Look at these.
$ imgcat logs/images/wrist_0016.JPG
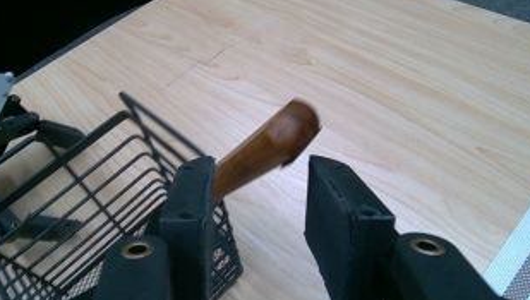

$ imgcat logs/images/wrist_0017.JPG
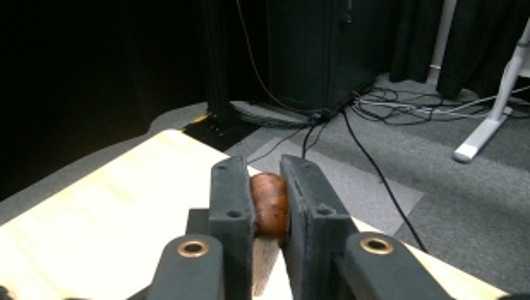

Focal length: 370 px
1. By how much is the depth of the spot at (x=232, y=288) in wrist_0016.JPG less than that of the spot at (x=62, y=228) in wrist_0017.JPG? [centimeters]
29.3
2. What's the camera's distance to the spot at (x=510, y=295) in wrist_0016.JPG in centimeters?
24.8
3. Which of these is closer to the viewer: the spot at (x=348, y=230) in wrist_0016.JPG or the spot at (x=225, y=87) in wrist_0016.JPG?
spot at (x=348, y=230) in wrist_0016.JPG
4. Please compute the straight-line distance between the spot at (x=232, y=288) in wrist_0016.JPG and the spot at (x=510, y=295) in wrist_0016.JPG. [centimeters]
17.9
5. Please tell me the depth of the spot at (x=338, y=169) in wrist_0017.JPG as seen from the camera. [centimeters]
165.0
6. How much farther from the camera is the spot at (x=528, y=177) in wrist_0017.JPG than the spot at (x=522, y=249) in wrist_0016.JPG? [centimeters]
129.8
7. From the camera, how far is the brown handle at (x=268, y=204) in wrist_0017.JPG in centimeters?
9.3
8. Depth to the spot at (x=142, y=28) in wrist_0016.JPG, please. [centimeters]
46.0
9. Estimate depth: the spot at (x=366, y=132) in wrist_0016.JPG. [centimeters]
33.6
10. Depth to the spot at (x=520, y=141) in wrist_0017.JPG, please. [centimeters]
175.5
